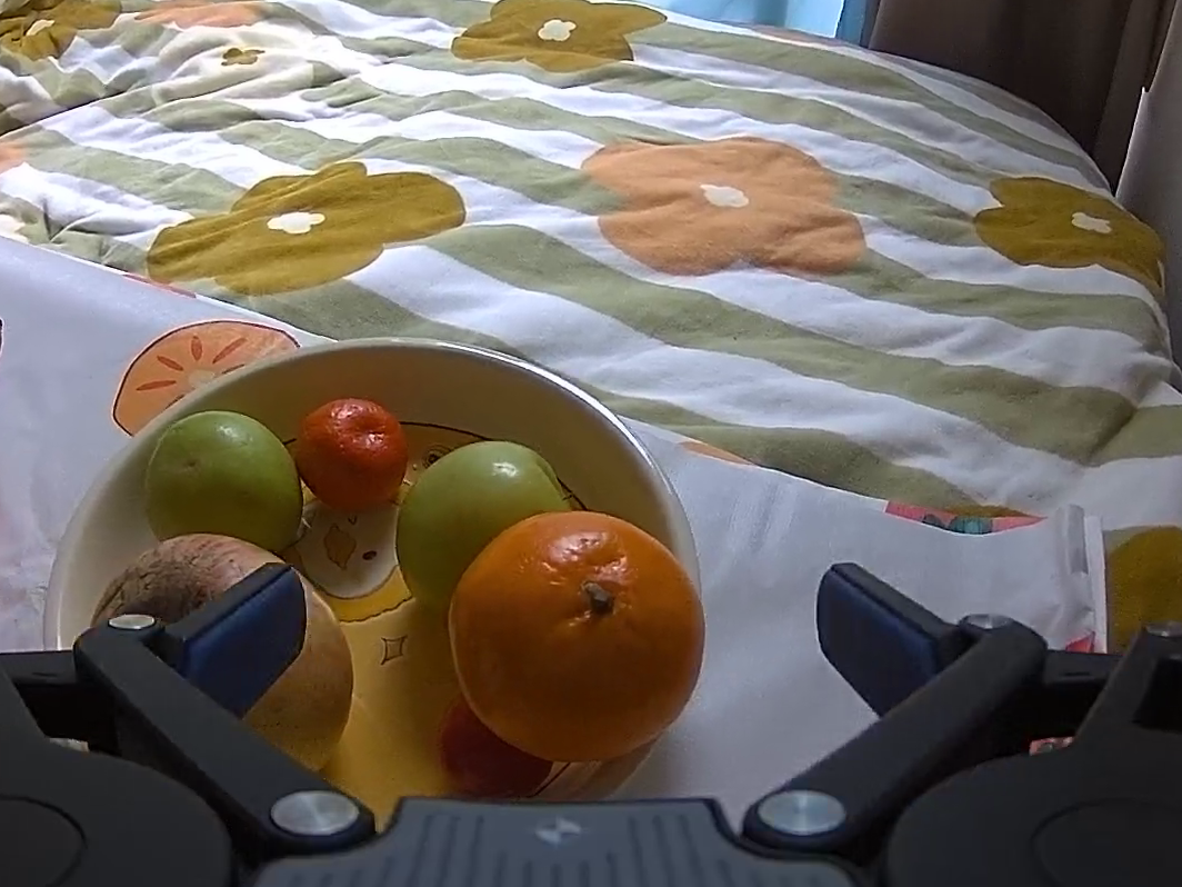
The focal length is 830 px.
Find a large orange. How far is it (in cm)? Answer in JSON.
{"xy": [577, 618], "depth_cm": 17.0}
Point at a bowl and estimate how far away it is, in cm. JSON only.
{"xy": [453, 398], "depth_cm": 30.2}
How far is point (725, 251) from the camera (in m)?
0.727
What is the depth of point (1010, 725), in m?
0.074
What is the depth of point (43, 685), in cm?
7.5
